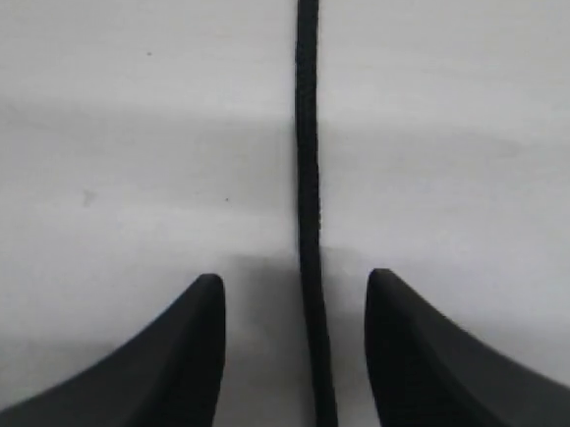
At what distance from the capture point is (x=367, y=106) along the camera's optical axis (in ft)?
0.50

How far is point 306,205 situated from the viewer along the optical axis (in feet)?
0.50

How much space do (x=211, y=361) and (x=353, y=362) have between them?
0.215ft

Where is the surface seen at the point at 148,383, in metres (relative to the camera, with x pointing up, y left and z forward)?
(-0.024, 0.019, 0.069)

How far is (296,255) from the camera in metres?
0.15

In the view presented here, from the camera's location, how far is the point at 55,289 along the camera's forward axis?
15.2 cm

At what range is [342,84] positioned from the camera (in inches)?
6.02

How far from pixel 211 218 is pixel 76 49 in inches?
2.68

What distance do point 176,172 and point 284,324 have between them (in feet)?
0.19

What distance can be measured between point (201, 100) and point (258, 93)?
0.060 ft

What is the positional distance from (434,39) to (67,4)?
0.12 m

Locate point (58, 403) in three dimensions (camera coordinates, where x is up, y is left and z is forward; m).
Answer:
(-0.024, 0.029, 0.062)

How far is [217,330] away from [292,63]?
0.09m

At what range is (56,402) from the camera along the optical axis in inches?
2.47

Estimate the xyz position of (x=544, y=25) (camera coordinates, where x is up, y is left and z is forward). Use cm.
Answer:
(6.0, -8.3, 15.4)

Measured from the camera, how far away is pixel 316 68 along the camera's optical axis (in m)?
0.15

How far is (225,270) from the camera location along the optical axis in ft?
0.50

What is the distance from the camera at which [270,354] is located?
0.506ft
